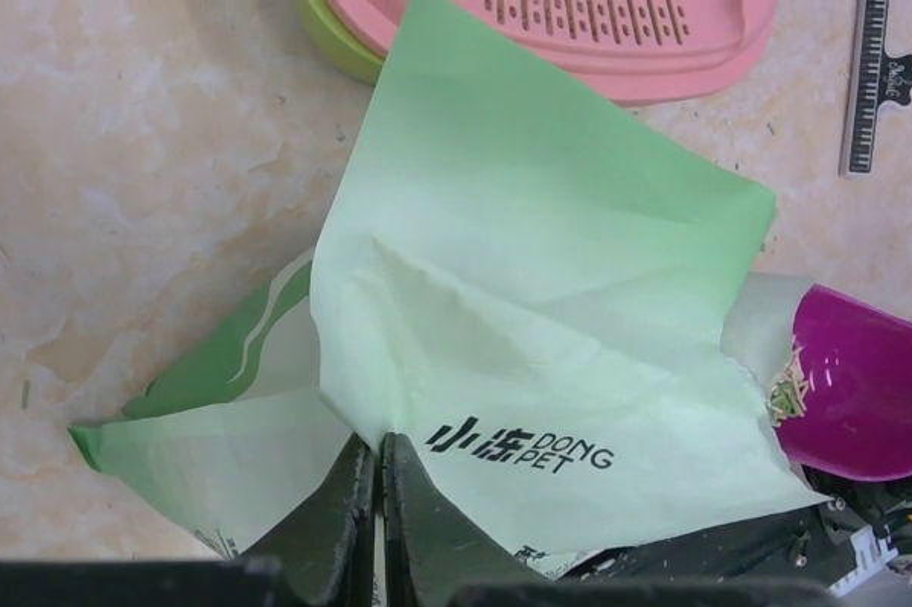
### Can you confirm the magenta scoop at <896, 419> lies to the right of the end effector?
yes

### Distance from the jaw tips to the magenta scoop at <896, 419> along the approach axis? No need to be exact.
0.06 m

